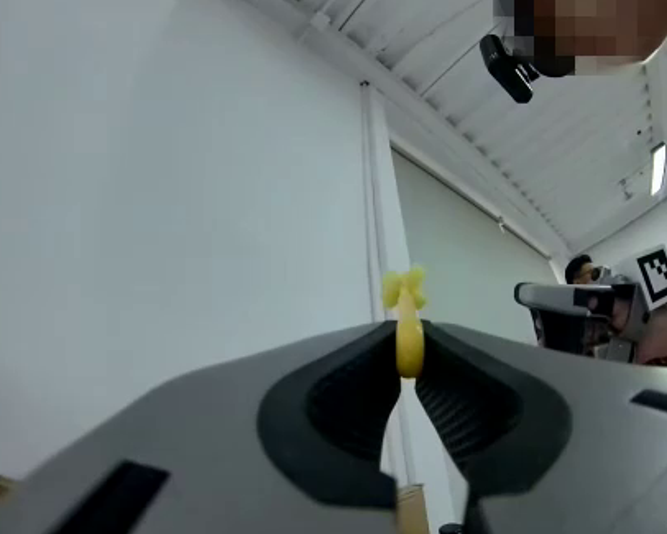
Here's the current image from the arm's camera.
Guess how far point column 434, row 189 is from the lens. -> about 1620mm
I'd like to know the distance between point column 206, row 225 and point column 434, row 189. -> about 1581mm
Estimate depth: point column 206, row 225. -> about 455mm
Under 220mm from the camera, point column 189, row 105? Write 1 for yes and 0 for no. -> 0
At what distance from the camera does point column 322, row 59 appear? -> about 1091mm
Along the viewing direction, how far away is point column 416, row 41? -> about 1120mm
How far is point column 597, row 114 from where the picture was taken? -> about 1198mm
